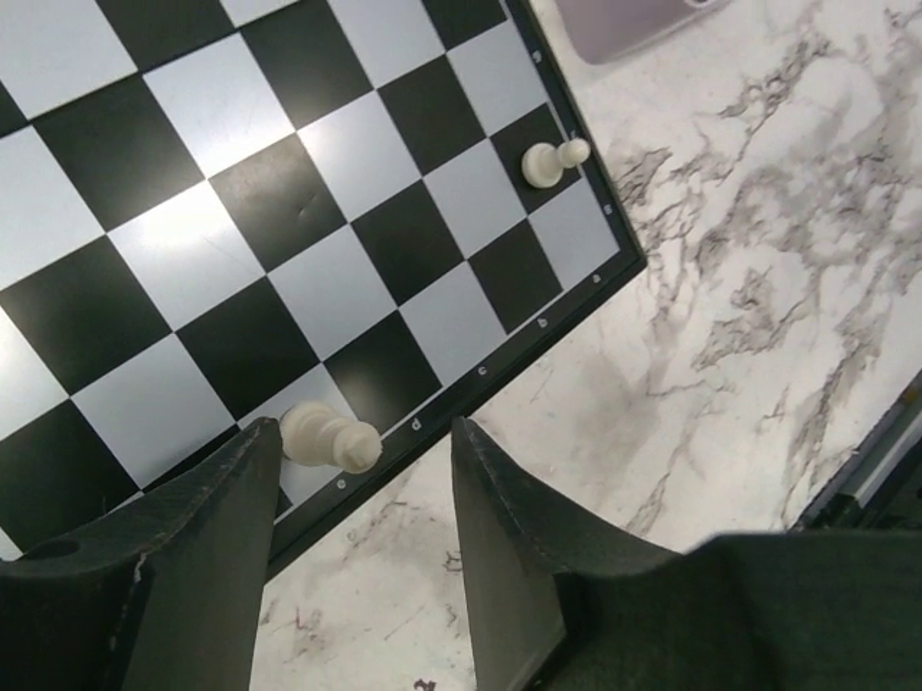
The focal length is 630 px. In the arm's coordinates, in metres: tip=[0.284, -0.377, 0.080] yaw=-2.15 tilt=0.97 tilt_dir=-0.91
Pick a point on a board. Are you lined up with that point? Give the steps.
Board: at (162, 216)
Where the gripper would land if lowered straight down: (349, 428)
Offset right in the picture ≈ -0.041 m
Offset up in the picture ≈ 0.058 m
Picture right, in the arm's axes = (cos(yaw), sin(yaw)) = (cos(-2.15), sin(-2.15)) = (-0.547, -0.837)
Picture up, in the arm's axes = (-sin(yaw), cos(yaw)) = (0.837, -0.547)
Move = offset right × picture right + offset up × picture up = -0.041 × (-0.547, -0.837) + 0.058 × (0.837, -0.547) = (0.071, 0.003) m
New position = tip + move = (0.284, -0.377) + (0.071, 0.003) = (0.355, -0.374) m
Distance to move = √(0.071² + 0.003²) = 0.071 m
Lined up (within 0.02 m)? 0.071 ≥ 0.02, so no
